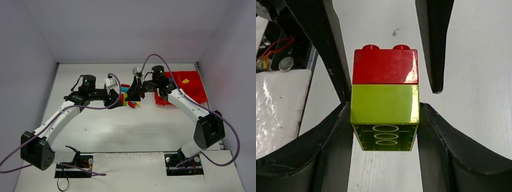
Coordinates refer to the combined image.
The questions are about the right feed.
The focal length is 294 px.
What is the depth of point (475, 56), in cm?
43.6
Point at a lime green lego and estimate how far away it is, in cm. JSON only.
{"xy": [385, 104], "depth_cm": 13.4}
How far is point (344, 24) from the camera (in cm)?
54.4
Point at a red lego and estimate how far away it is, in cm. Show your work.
Location: (385, 65)
Edge pixels: (353, 64), (417, 64)
Apparent size = 417 − 353 = 64 px
Actual size ≈ 3.1 cm
Depth = focal length × actual size ÷ apparent size = 294 × 3.1 ÷ 64 = 14.2 cm
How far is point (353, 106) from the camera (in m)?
0.134
